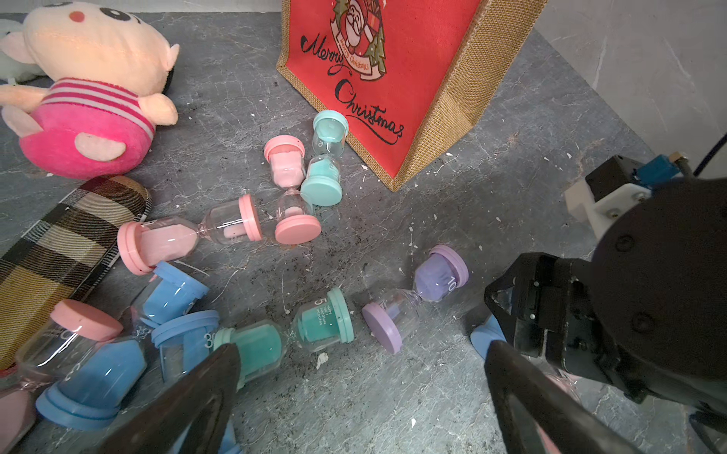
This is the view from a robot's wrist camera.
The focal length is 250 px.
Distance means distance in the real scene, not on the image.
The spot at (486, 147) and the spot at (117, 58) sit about 45 cm from each other.
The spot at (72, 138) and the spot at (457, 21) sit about 33 cm from each other.
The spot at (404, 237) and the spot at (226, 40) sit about 39 cm from each other.
